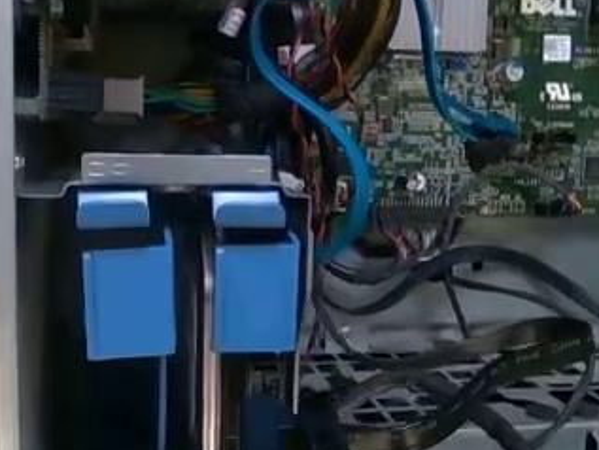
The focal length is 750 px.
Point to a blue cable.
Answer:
(352, 154)

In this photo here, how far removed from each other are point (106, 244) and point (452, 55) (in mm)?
206

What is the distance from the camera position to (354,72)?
258 millimetres

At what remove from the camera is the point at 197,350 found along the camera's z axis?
0.614ft

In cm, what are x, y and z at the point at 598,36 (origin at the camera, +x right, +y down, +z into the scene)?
(13.1, -8.4, 34.2)

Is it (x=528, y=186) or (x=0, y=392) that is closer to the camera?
(x=0, y=392)

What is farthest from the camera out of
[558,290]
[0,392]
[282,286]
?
[558,290]

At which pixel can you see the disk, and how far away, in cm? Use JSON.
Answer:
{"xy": [257, 282], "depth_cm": 17.8}

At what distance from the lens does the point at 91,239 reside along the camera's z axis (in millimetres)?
168

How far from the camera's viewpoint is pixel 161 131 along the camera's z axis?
24.4 centimetres

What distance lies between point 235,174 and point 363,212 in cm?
5.6

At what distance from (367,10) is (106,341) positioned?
5.59 inches

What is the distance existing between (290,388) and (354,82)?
117 mm

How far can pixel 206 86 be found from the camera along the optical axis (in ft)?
0.822

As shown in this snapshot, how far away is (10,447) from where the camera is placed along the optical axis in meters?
0.158

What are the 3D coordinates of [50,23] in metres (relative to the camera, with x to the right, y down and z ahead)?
(-0.061, -0.049, 0.176)

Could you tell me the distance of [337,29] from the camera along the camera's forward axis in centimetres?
25.7

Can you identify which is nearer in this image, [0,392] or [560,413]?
[0,392]

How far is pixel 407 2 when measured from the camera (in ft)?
1.024
